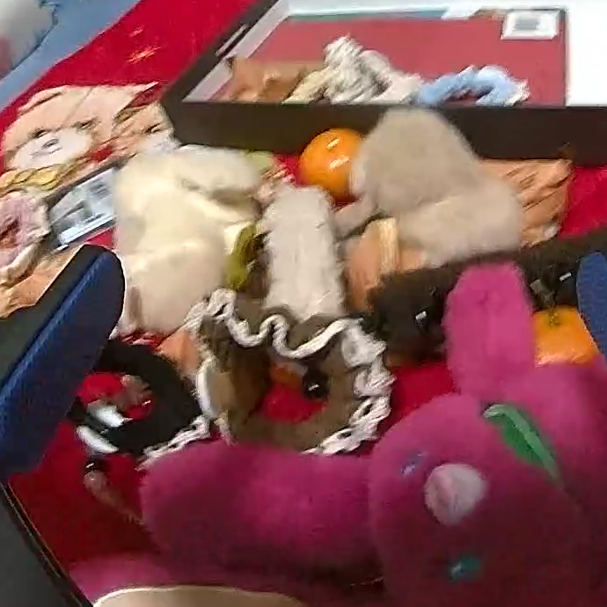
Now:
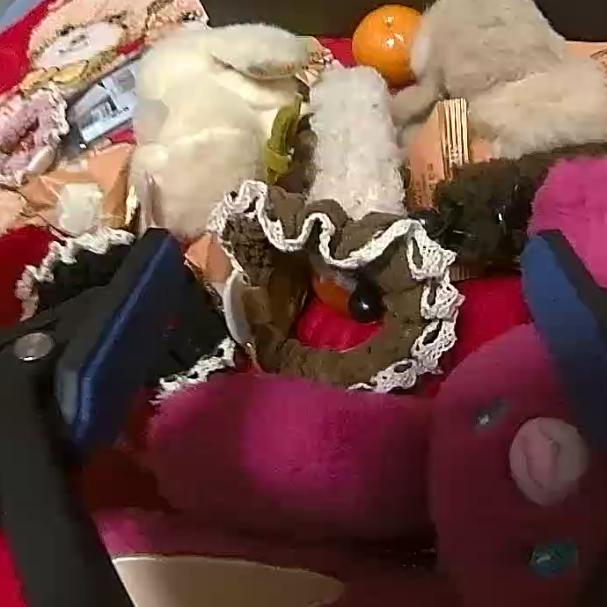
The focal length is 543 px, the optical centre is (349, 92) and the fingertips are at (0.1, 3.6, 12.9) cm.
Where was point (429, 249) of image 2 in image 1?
[361, 342]
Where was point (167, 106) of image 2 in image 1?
[145, 221]
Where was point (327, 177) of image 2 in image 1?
[281, 285]
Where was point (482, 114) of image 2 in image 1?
[411, 229]
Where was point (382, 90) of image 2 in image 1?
[326, 210]
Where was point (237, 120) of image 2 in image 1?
[204, 235]
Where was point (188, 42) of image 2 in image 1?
[159, 163]
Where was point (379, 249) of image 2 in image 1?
[321, 342]
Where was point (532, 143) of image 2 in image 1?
[452, 252]
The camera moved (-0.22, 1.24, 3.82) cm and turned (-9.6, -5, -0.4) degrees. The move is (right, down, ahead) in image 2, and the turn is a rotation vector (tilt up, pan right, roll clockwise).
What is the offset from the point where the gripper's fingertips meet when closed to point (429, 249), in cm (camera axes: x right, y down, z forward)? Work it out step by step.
Same point in image 1: (361, 342)
Lens distortion: too large to triangulate
Depth by eye ≈ 12.3 cm
Right of the camera ≈ 1.9 cm
Down from the camera ≈ 3.7 cm
Offset = (right, down, depth) − fingertips = (1.9, 3.7, 12.3) − (0.1, 3.6, 12.9) = (1.8, 0.1, -0.6) cm
Would the fingertips close on that exact spot? yes
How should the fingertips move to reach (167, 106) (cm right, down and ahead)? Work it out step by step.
Same point in image 1: (145, 221)
Lens distortion: too large to triangulate
Depth by eye ≈ 18.8 cm
Right of the camera ≈ -6.6 cm
Down from the camera ≈ 0.5 cm
Offset = (right, down, depth) − fingertips = (-6.6, 0.5, 18.8) − (0.1, 3.6, 12.9) = (-6.7, -3.1, 5.9) cm
Would the fingertips close on that exact spot? no
